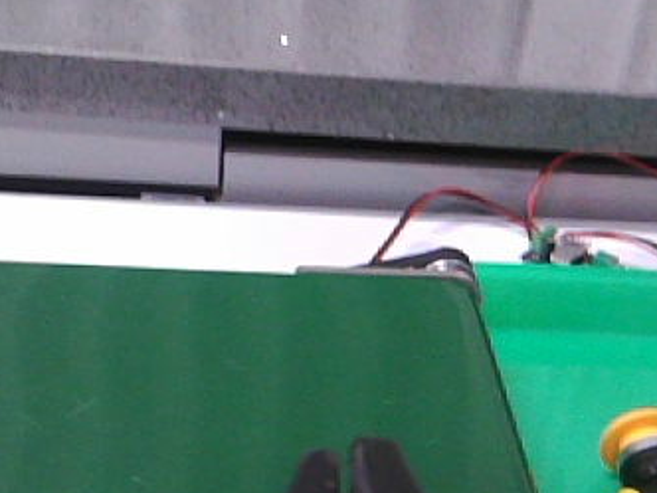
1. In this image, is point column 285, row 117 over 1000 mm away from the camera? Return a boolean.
false
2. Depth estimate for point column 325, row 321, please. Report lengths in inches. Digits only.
15.0
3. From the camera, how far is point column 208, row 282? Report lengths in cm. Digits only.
39.9
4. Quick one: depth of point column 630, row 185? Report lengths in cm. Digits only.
60.3
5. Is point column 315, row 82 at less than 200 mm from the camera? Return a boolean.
false
